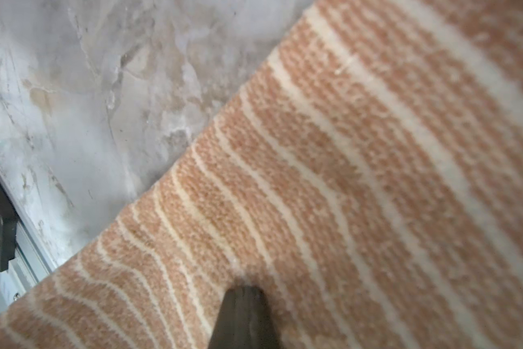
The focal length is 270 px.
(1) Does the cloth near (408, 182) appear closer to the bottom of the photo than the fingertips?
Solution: No.
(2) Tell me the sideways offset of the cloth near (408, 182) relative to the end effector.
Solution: It's 3.8 centimeters right.
